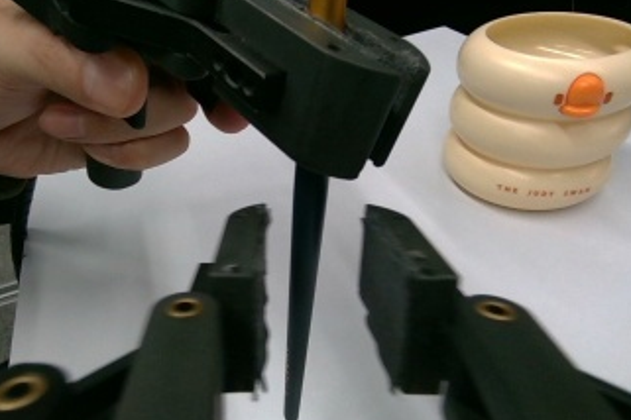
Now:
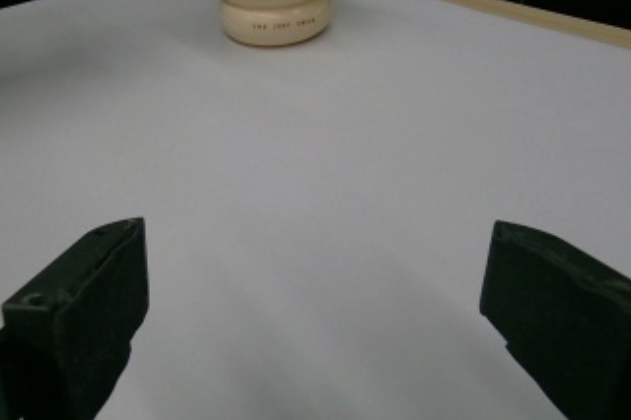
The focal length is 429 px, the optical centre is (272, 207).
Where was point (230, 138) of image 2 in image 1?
hidden
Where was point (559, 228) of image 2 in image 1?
out of view
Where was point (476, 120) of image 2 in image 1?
out of view
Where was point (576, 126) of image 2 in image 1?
out of view
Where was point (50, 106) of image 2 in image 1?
hidden
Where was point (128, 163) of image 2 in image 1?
[323, 390]
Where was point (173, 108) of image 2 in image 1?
hidden
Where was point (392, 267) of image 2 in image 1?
out of view
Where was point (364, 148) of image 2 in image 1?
out of view
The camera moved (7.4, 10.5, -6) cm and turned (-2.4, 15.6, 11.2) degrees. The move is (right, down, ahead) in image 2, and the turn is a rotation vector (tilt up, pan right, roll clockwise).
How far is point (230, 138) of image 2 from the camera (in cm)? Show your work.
Same point in image 1: hidden, so can't triangulate
Depth by eye: about 27.8 cm
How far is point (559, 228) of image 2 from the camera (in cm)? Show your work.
Same point in image 1: out of view, so can't triangulate
Depth by eye: about 20.4 cm
